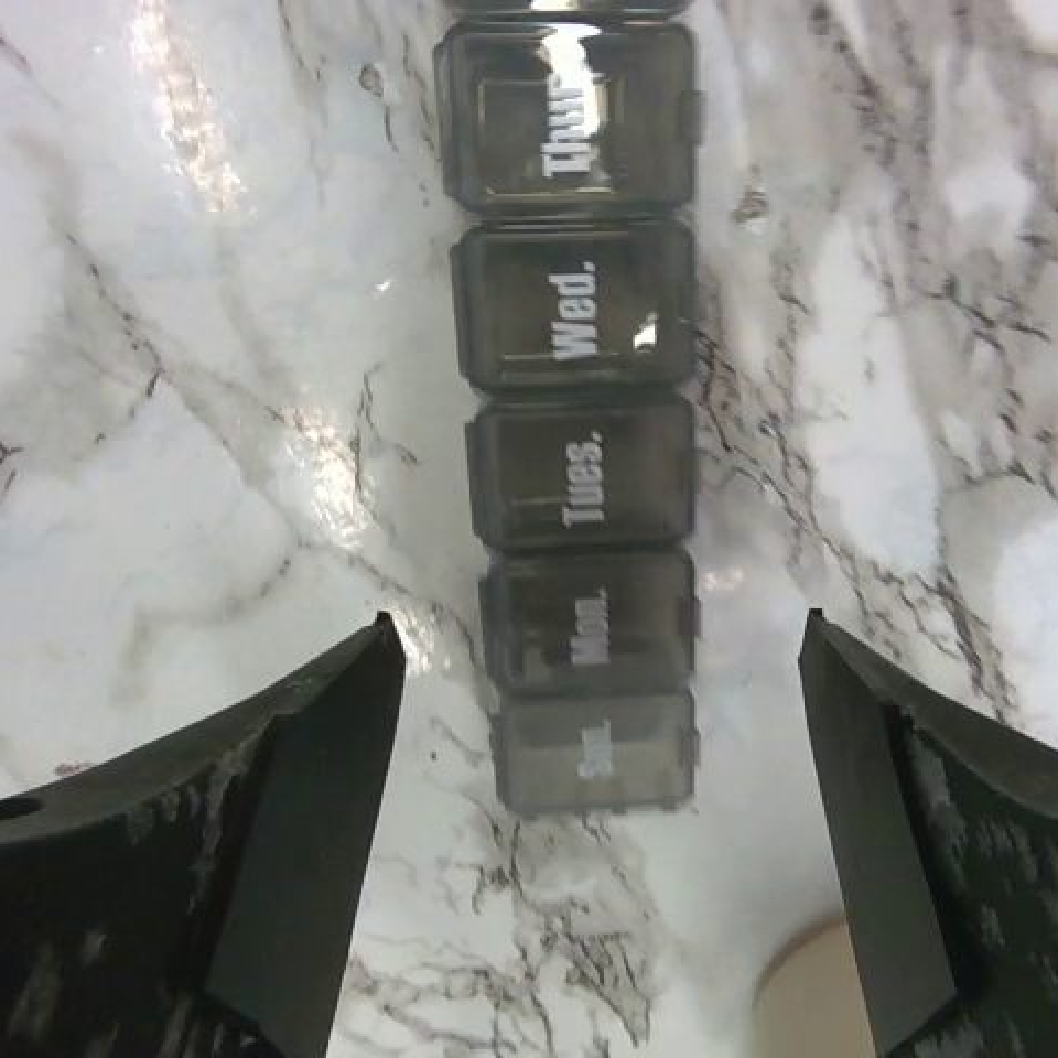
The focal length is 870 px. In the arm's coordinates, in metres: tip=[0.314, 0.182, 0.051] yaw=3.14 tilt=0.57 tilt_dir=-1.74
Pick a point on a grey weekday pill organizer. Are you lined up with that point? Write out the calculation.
Grey weekday pill organizer: pixel (567, 98)
Where the gripper would land: (594, 620)
Offset right in the picture: about -0.002 m
Offset up in the picture: about 0.088 m
Picture right, in the arm's axes = (cos(yaw), sin(yaw)) = (cos(3.14), sin(3.14)) = (-1.000, 0.002)
Picture up, in the arm's axes = (-sin(yaw), cos(yaw)) = (-0.002, -1.000)
Move = offset right * picture right + offset up * picture up = -0.002 * (-1.000, 0.002) + 0.088 * (-0.002, -1.000) = (0.002, -0.088) m
Target = tip + move = (0.314, 0.182) + (0.002, -0.088) = (0.316, 0.094) m
Distance to move = sqrt(0.002^2 + (-0.088)^2) = 0.088 m
Lined up (within 0.02 m)? 0.088 >= 0.02, so no
